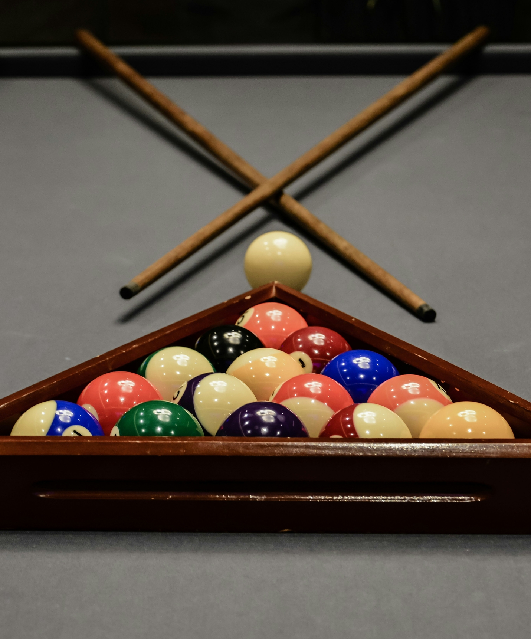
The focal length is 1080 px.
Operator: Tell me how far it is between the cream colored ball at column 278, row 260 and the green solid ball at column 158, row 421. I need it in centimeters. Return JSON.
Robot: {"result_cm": 30.0}
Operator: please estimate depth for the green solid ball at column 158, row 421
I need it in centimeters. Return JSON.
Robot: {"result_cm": 67.3}
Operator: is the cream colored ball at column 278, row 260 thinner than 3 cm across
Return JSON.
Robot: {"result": false}
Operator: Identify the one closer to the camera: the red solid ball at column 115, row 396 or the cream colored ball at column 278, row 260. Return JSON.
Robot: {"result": "red solid ball"}
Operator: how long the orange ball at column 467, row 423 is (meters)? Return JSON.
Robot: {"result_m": 0.052}
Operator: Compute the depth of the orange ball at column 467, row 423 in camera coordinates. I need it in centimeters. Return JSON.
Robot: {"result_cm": 67.5}
